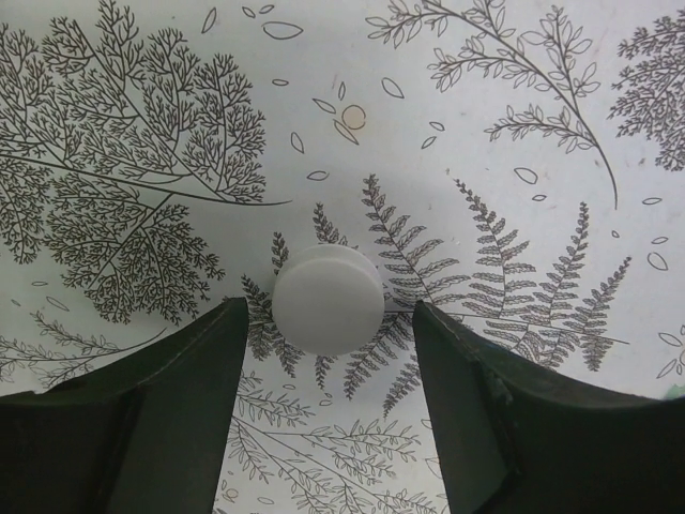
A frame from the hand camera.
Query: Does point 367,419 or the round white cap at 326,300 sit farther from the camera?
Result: point 367,419
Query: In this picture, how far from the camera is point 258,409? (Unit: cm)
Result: 17.7
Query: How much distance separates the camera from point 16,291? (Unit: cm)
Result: 15.7
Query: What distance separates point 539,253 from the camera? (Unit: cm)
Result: 14.6
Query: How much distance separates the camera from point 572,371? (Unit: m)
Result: 0.165
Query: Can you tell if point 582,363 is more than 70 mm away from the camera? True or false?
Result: true
